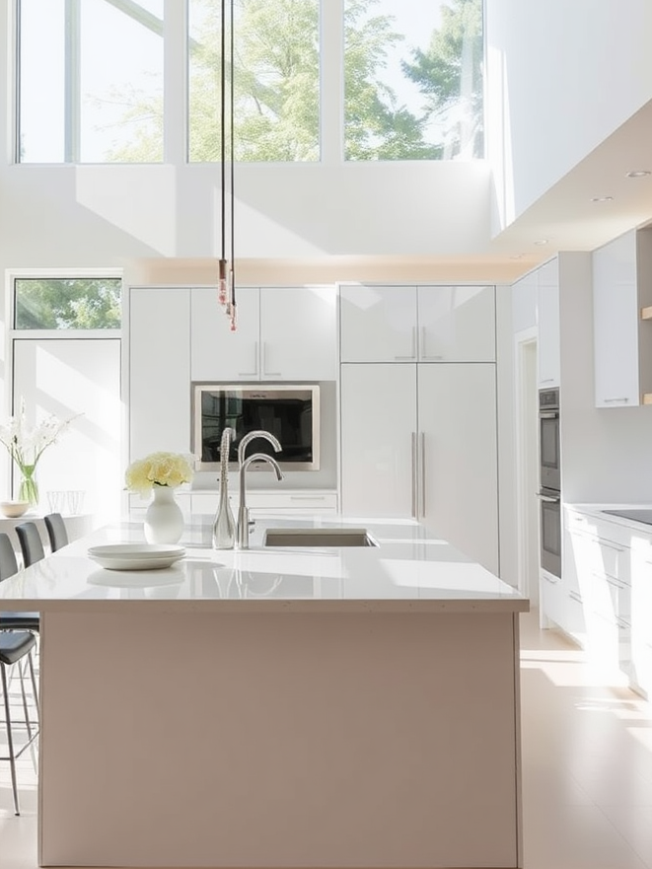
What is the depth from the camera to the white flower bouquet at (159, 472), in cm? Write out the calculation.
Opposite edges: (125, 475), (193, 469)
True span parallel to the image plane ≈ 22.5 cm
Span in pixels = sqrt((193 - 125)^2 + (475 - 469)^2) = 68 px
Focal length ≈ 1230 px
Distance from the camera = focal length * true span / span in pixels = 1230 * 22.5 / 68 = 407.0 cm
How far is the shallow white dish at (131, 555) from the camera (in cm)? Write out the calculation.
Opposite edges: (88, 556), (185, 554)
True span parallel to the image plane ≈ 28.9 cm
Span in pixels = sqrt((185 - 88)^2 + (556 - 554)^2) = 97 px
Distance from the camera = focal length * true span / span in pixels = 1230 * 28.9 / 97 = 366.5 cm
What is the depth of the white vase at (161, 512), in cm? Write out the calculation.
Opposite edges: (164, 486), (164, 545)
True span parallel to the image plane ≈ 20.1 cm
Span in pixels = 545 - 486 = 59 px
Distance from the camera = focal length * true span / span in pixels = 1230 * 20.1 / 59 = 419.0 cm
